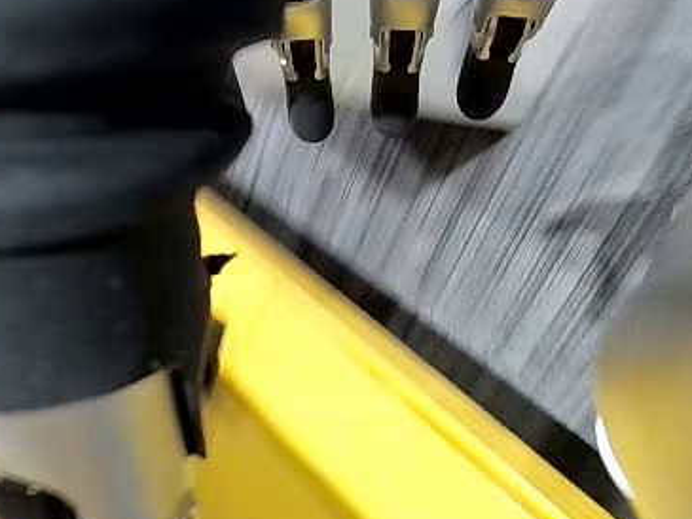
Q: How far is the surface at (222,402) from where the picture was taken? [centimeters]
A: 63.5cm.
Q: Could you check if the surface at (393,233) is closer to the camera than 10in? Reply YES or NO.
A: NO.
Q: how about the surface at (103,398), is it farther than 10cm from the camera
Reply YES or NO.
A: NO.
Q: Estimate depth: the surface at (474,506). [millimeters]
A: 478mm.
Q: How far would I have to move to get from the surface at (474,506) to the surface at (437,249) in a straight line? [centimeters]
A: 28.1cm.
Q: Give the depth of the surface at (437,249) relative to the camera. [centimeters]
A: 66.0cm.
